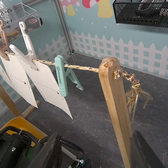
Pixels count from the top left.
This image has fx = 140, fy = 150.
(1) How far away does the teal clothespin at column 62, row 76 sit from the point where this was shot?
Solution: 20.0 centimetres
(2) How far away does the spot at column 14, row 30 sit from the point where this was shot?
Solution: 64.0 centimetres
(3) How far away does the spot at column 0, row 157 sit from the point where this was shot?
Solution: 35.0 centimetres
(4) How far away does the spot at column 39, row 73 sit from the point where this was shot?
Solution: 26.5 centimetres
(5) How far away does the spot at column 96, row 12 sit from the point where this was shot?
Solution: 77.4 centimetres
